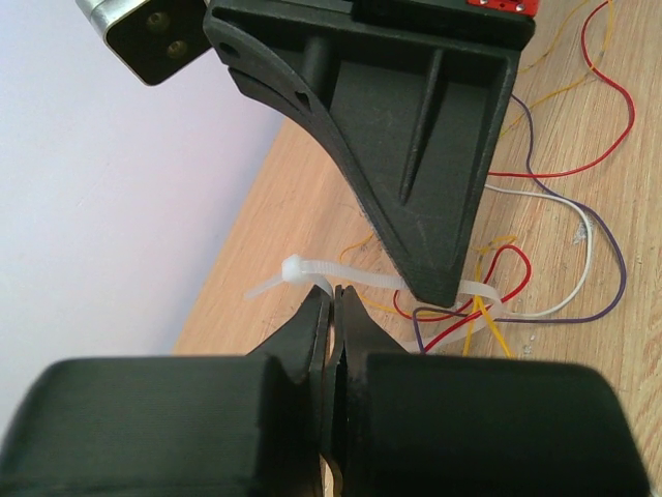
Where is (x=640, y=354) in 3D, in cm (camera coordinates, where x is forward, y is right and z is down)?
(18.2, 14.1, 4.8)

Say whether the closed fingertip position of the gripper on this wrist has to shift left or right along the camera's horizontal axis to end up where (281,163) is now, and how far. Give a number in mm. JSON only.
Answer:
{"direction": "left", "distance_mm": 71}

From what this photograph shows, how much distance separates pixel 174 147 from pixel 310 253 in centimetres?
35.6

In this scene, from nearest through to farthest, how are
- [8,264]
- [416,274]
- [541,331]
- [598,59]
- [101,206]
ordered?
[416,274], [541,331], [598,59], [8,264], [101,206]

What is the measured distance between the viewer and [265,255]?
525 millimetres

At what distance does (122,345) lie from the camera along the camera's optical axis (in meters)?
0.599

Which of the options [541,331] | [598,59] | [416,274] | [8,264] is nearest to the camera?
[416,274]

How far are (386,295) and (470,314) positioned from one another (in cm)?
8.4

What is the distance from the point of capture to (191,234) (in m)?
0.668

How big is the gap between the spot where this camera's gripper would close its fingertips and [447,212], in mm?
56

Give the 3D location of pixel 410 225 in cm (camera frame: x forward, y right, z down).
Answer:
(13.3, 2.6, -0.8)

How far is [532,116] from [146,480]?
336mm

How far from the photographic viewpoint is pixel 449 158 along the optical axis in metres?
0.134

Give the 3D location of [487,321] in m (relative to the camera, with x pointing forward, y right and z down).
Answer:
(0.238, 0.092, 0.042)

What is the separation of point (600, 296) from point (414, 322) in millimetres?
115

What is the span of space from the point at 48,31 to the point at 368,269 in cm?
55.9

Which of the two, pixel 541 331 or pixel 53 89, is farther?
pixel 53 89

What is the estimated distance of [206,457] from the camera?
3.0 centimetres

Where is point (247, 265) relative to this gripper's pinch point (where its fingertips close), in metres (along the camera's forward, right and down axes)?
(0.397, -0.106, 0.003)

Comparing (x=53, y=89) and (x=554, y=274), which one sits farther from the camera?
(x=53, y=89)

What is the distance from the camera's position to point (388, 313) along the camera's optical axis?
315 millimetres

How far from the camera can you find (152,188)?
63.0cm

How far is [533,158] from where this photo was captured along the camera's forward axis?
280 millimetres

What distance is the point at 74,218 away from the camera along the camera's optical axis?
565mm

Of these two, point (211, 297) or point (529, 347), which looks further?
point (211, 297)

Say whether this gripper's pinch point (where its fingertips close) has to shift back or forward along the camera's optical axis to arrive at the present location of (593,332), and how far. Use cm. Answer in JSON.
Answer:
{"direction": "forward", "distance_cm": 5.1}
